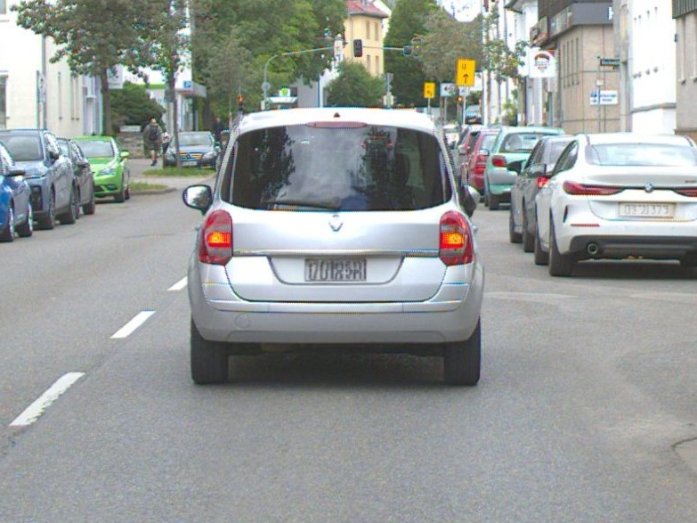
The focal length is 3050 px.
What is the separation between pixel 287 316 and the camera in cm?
1639

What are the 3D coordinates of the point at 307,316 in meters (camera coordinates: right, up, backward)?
(-0.22, -0.29, -16.37)

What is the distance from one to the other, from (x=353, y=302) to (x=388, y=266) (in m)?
0.27

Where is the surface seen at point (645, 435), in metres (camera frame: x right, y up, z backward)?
(1.48, -0.86, -15.19)

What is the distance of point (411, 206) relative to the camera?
647 inches

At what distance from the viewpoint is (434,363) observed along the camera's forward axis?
17115 millimetres

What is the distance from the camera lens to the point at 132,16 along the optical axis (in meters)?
72.3

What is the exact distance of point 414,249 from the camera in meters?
16.4

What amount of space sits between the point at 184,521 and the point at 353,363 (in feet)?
17.2

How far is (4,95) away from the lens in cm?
7366

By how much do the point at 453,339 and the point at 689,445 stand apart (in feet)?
6.41

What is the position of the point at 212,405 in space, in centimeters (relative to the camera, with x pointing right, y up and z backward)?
(-74, -77, -1656)

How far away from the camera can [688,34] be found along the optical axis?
216ft

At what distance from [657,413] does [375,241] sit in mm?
1759

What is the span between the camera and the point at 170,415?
16.0m

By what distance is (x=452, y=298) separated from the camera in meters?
16.4
